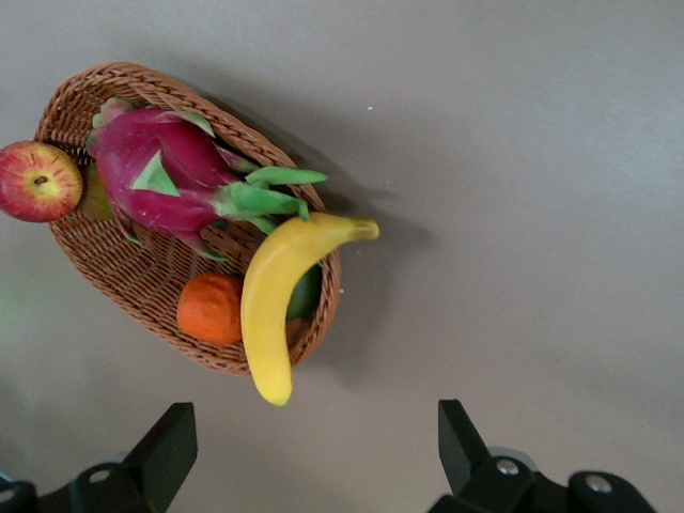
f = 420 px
Distance between the spot at pixel (329, 450) and the spot at pixel (176, 358) please
Options: 15.4 cm | 33.3 cm | 49.0 cm | 22.6 cm
22.6 cm
Which one is less deep in the scene, the spot at pixel (3, 294) or the spot at pixel (179, 197)?
Options: the spot at pixel (3, 294) | the spot at pixel (179, 197)
the spot at pixel (179, 197)
Who is nearer to the camera, the spot at pixel (495, 261) or the spot at pixel (329, 450)?
Options: the spot at pixel (495, 261) | the spot at pixel (329, 450)
the spot at pixel (495, 261)
